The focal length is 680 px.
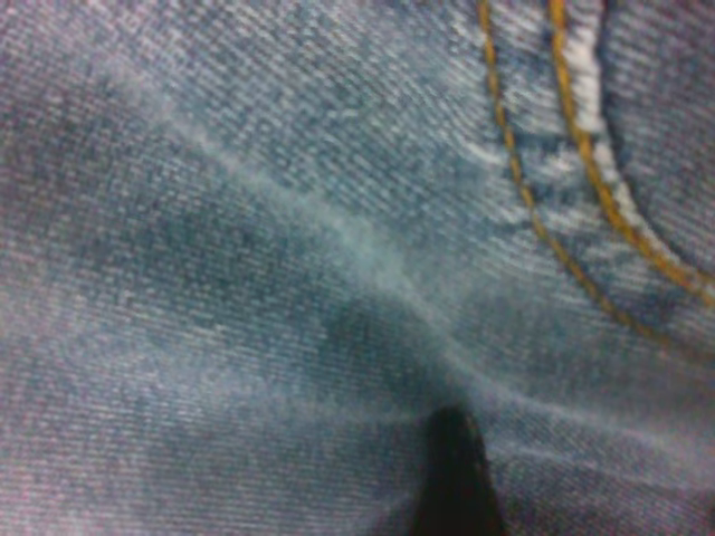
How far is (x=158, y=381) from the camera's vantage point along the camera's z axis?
0.106m

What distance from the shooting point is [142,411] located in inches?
4.20

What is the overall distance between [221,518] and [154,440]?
1.6cm

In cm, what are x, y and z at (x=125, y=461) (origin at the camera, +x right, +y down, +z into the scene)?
(-3.5, 2.9, 10.6)

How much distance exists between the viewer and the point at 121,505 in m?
0.106

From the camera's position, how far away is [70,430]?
0.345ft

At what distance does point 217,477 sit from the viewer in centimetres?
10.8

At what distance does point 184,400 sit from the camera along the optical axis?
0.108 meters

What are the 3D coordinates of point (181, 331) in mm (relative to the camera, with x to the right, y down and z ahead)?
(-26, 9, 103)

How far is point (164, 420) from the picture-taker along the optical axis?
0.107 m

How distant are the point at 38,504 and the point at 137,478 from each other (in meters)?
0.015

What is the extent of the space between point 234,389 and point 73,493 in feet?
0.094

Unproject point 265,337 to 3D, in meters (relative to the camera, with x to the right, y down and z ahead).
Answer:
(-0.013, 0.010, 0.106)

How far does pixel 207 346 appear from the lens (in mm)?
104

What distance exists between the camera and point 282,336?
106mm
